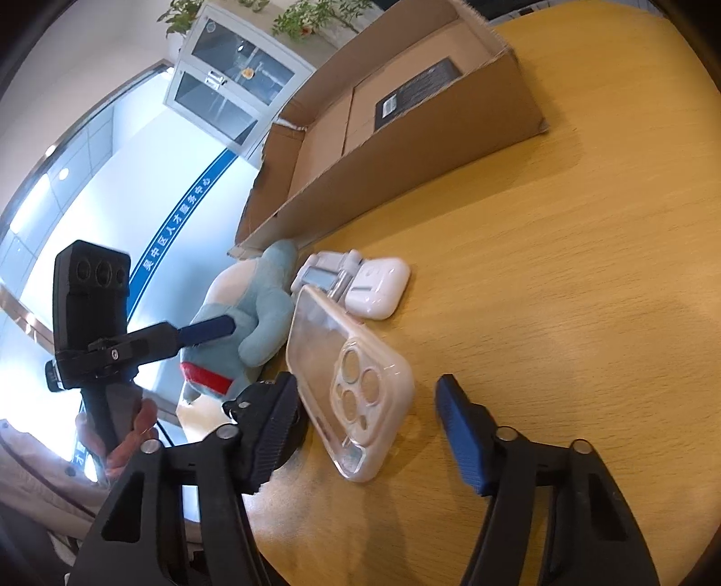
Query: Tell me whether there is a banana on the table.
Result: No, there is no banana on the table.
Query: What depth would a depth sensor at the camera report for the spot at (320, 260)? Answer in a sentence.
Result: Relative to the camera, the spot at (320, 260) sits at a depth of 24.9 cm.
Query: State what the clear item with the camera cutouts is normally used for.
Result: Protecting a phone
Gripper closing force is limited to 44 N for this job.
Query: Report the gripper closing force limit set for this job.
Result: 44 N
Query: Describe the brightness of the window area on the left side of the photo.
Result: Very bright, partly overexposed
